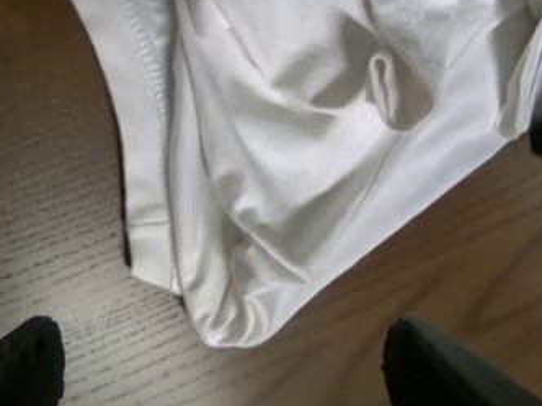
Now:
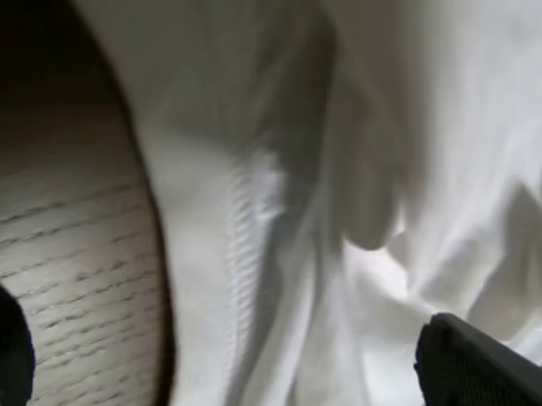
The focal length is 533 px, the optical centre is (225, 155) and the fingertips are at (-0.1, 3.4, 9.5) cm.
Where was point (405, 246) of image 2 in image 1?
[246, 49]
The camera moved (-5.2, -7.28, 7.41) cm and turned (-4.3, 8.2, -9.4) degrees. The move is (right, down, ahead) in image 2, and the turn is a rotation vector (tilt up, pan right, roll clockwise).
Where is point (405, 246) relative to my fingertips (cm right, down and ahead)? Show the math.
Match in image 1: (246, 49)
Lens distortion: small
Without the rotation = (246, 49) rotated by (4.3, -8.2, 9.4) degrees = (190, 5)
Disparity in y = 5 - 246 = -241 px
Pixels from centre = 5 - 155 = -150 px
Depth = (focal length * move down - pixels from centre * move ahead) / disparity = (533 * (-7.28) - (-150) * 7.41) / (-241) = (-3880.24 - (-1111.5)) / (-241) = -2768.74 / (-241) = 11.5 cm
Right of the camera = (x - centre x) * depth / focal length = (405 - 225) * 11.5 / 533 = 3.9 cm
Down from the camera = (y - centre y) * depth / focal length = (246 - 155) * 11.5 / 533 = 2.0 cm
From the fingertips = (right, down, depth) - fingertips = (3.9, 2.0, 11.5) - (-0.1, 3.4, 9.5) = (4.0, -1.4, 2.0) cm
Would closing now pinch that exact spot? no
